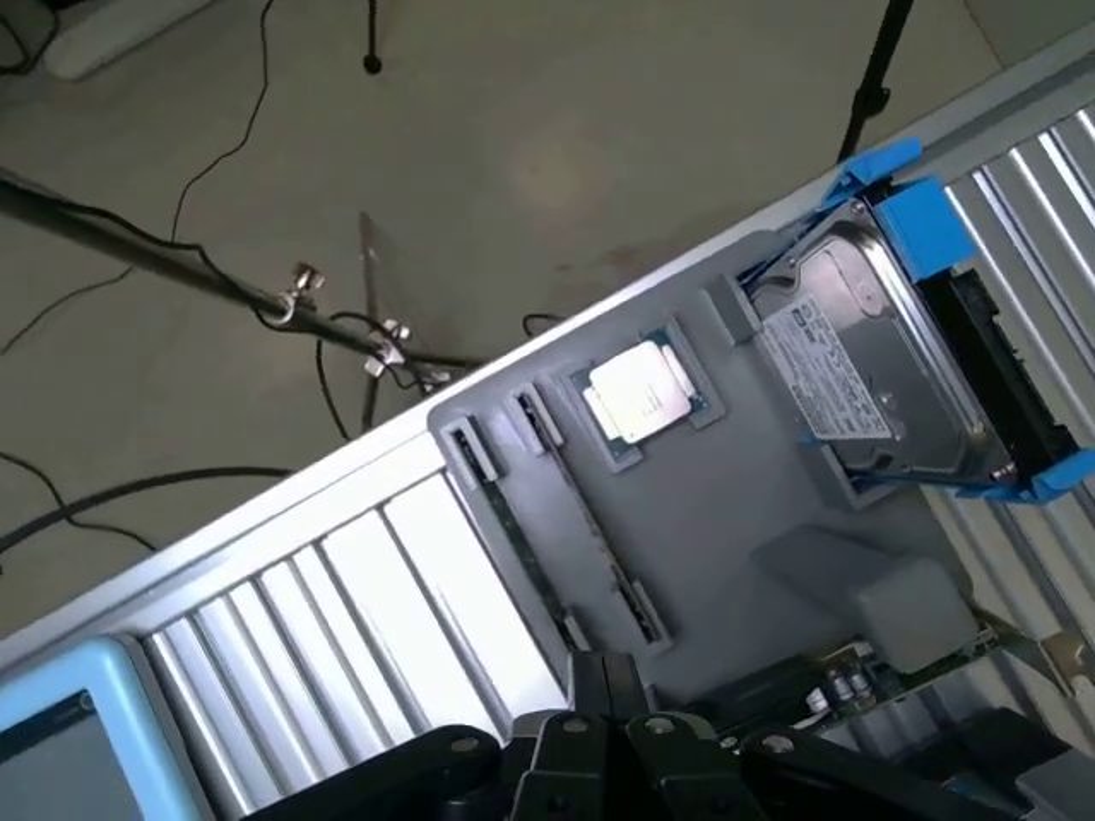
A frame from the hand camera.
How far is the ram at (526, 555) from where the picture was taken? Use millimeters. The camera is 332 millimeters from the ram at (526, 555).
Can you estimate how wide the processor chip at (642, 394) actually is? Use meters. Looks like 0.051 meters.
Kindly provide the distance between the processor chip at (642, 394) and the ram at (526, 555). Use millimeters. Roughly 98 millimeters in a straight line.
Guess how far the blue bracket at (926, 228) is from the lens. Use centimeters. 19.5 centimeters, roughly.
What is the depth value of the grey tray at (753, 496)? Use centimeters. Roughly 34.5 centimeters from the viewpoint.
